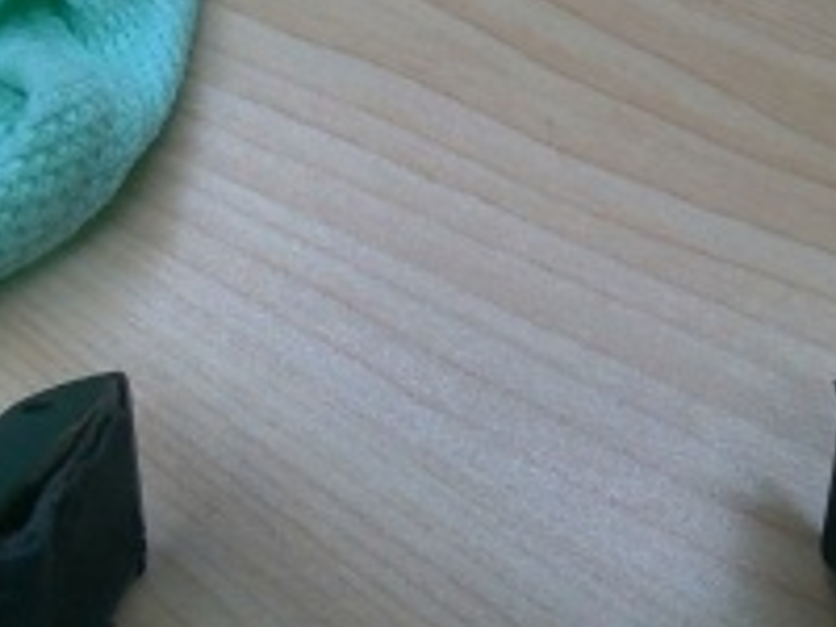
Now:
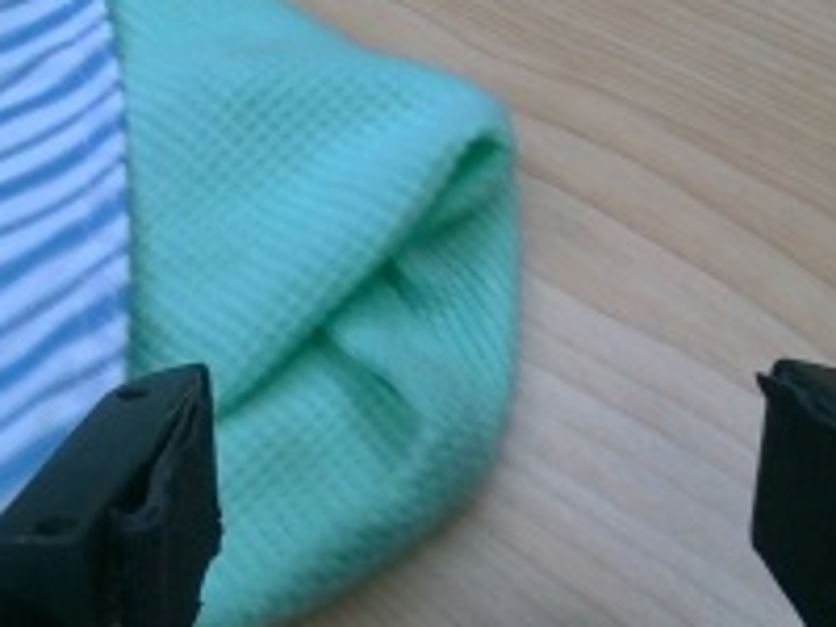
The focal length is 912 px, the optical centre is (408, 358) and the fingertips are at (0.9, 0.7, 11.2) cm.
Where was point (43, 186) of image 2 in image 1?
out of view
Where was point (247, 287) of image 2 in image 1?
out of view
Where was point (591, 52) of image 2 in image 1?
out of view
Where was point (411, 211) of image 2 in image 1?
out of view
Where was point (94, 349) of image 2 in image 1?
out of view
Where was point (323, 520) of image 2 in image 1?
out of view
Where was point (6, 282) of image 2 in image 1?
out of view
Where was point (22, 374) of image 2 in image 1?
out of view
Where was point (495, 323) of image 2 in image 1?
[157, 35]
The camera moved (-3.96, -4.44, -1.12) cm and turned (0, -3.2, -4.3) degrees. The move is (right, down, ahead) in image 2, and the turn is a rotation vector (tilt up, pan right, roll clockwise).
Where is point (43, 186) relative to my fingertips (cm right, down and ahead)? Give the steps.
In image 1: out of view, so can't triangulate
Estimated depth: about 15.1 cm
Right of the camera = (x - centre x) * depth / focal length = (43 - 408) * 15.1 / 912 = -6.0 cm
Down from the camera = (y - centre y) * depth / focal length = (186 - 358) * 15.1 / 912 = -2.8 cm
Offset = (right, down, depth) - fingertips = (-6.0, -2.8, 15.1) - (0.9, 0.7, 11.2) = (-6.9, -3.5, 3.9) cm
Between the fingers? no
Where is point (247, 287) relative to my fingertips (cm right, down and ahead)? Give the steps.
In image 1: out of view, so can't triangulate
Estimated depth: about 14.4 cm
Right of the camera = (x - centre x) * depth / focal length = (247 - 408) * 14.4 / 912 = -2.5 cm
Down from the camera = (y - centre y) * depth / focal length = (287 - 358) * 14.4 / 912 = -1.1 cm
Offset = (right, down, depth) - fingertips = (-2.5, -1.1, 14.4) - (0.9, 0.7, 11.2) = (-3.4, -1.8, 3.2) cm
Between the fingers? no
